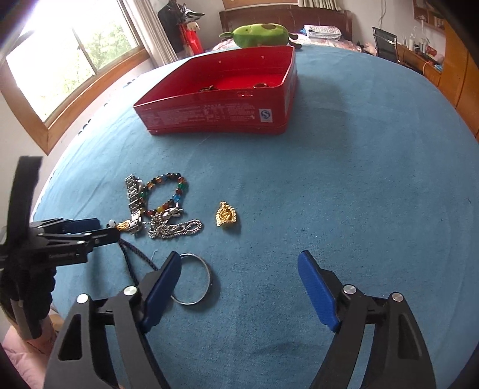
The picture puts the steel watch @ [134, 194] at a depth of 22 cm.
Edge to edge, the gold pendant @ [226, 215] spans 2 cm.
Between the blue cloth @ [344, 185] and the red tin box @ [215, 117], the one closer to the camera is the blue cloth.
